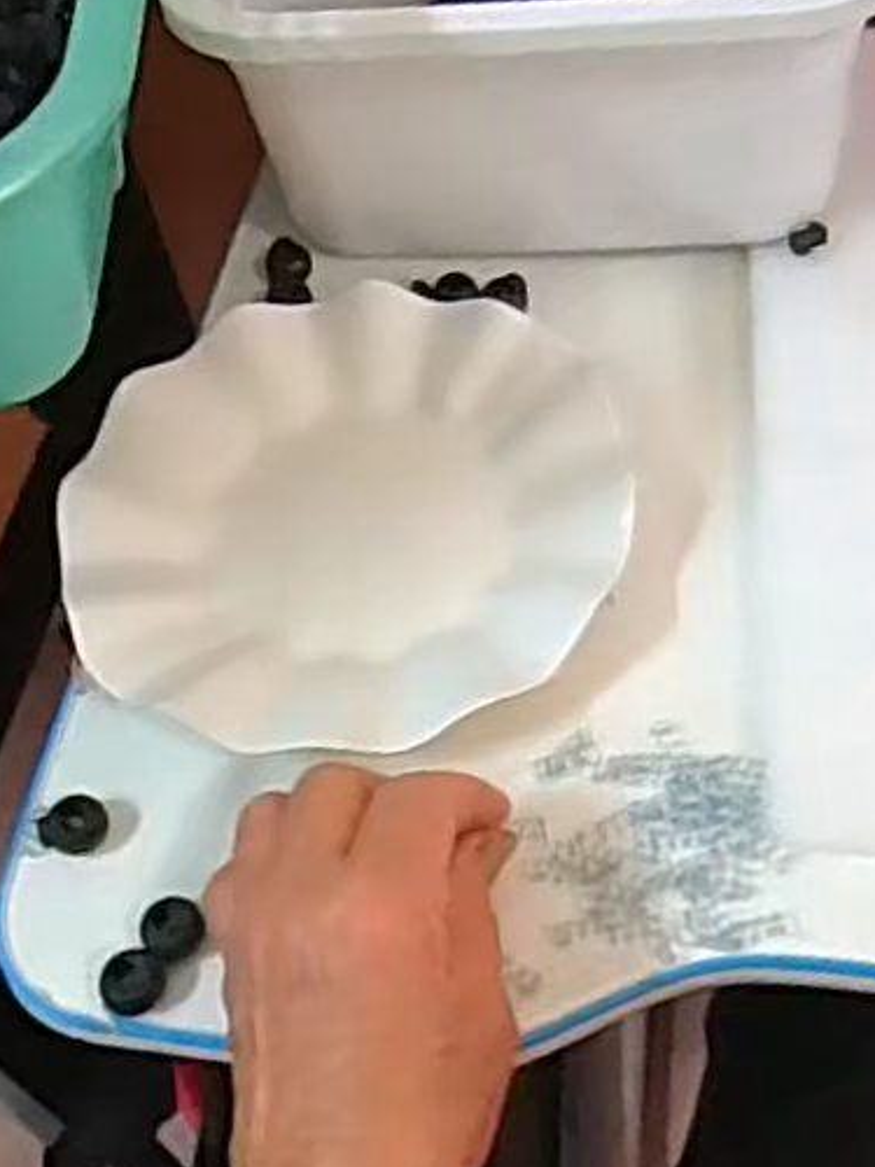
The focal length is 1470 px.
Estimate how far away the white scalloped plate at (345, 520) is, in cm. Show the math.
Endpoints: (57, 520), (633, 520)
Actual size ≈ 19.2 cm
Apparent size = 633 − 57 = 576 px
Depth = focal length × actual size / apparent size = 1470 × 19.2 / 576 = 49.0 cm
